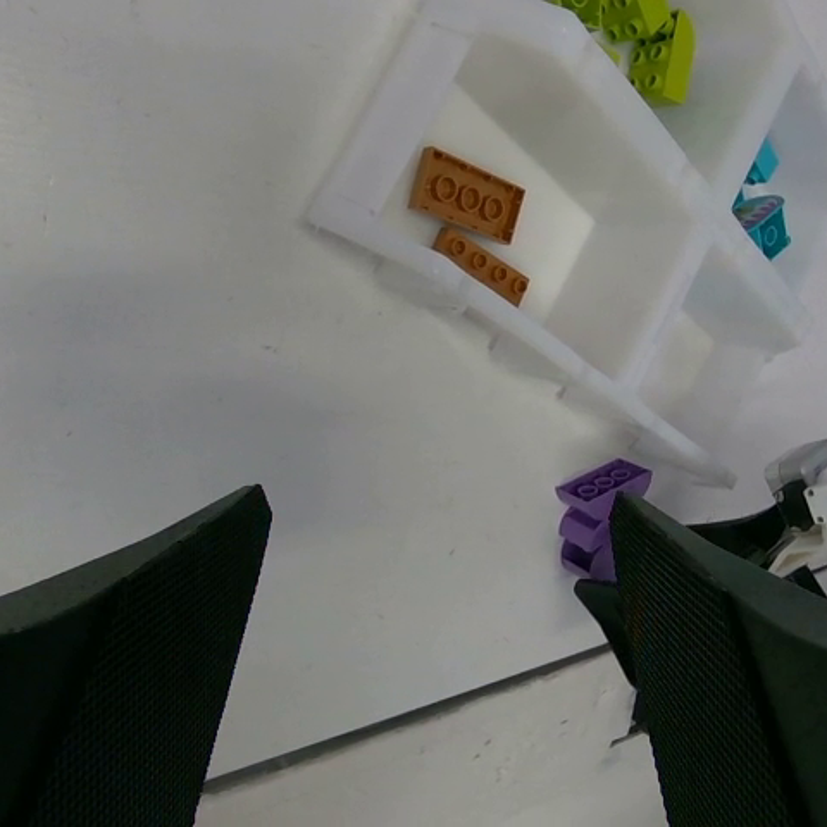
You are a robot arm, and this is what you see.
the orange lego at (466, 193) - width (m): 0.035
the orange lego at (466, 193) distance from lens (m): 0.356
